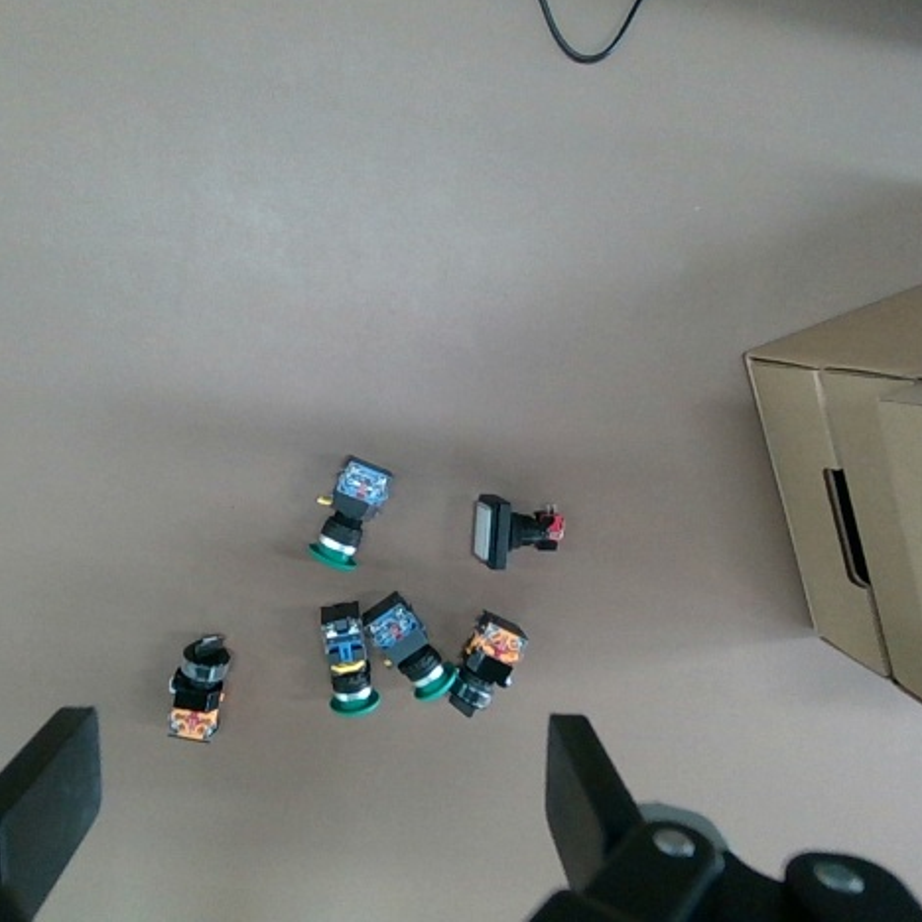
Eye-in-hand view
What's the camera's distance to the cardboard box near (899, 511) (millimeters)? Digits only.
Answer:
424
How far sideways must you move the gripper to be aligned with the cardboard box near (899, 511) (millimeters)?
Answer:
right by 304
